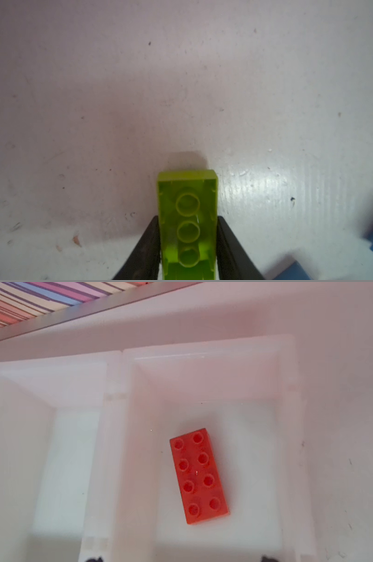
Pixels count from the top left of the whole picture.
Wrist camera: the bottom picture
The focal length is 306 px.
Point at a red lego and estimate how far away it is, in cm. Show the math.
Position in the image: (199, 476)
Opposite edges: (177, 482), (218, 471)
Apparent size = sqrt((218 - 177)^2 + (482 - 471)^2) = 42 px
Real size ≈ 3.2 cm
Distance = focal length * real size / apparent size = 306 * 3.2 / 42 = 23.3 cm
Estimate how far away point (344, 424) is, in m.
0.24
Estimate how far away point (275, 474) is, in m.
0.24
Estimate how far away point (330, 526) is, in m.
0.22
